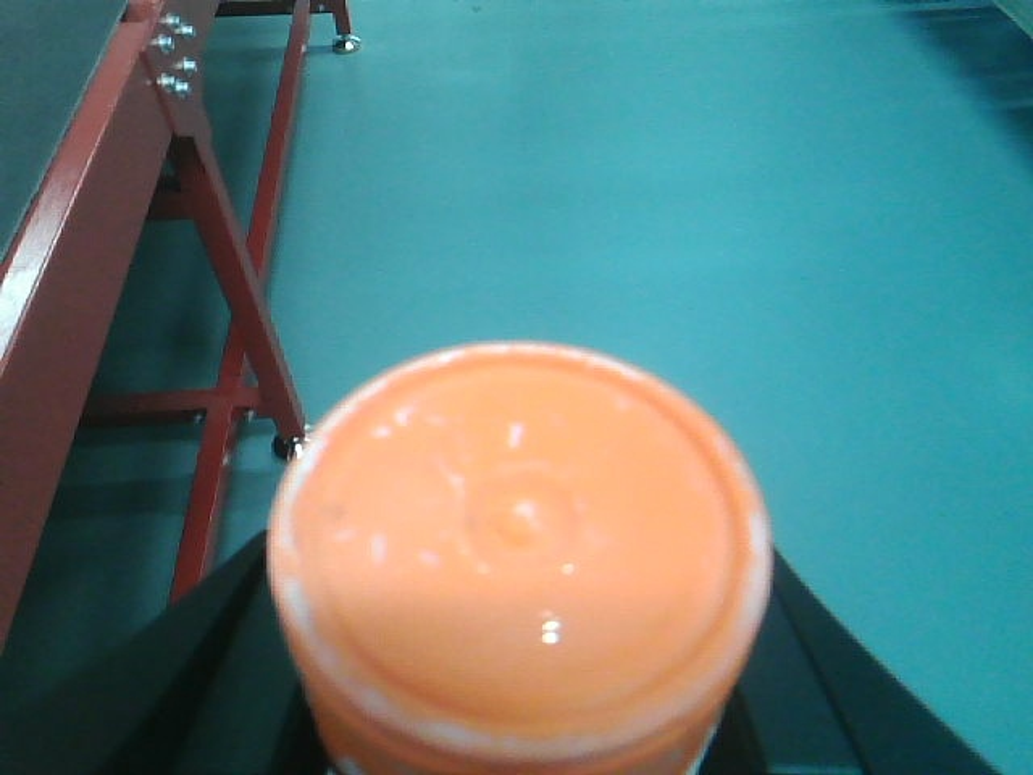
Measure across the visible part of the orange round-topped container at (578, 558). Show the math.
Actual size ≈ 5.5 cm
Edges: (270, 558), (770, 558)
Size in pixels = 770 - 270 = 500 px
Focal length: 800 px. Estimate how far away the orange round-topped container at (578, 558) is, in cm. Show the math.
Distance = focal length × actual size / size in pixels = 800 × 5.5 / 500 = 8.8 cm
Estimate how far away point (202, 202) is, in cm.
99.0
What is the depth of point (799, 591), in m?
0.106
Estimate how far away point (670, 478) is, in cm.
9.4
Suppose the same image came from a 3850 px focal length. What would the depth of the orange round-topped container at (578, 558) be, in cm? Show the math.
Distance = focal length × actual size / size in pixels = 3850 × 5.5 / 500 = 42.4 cm
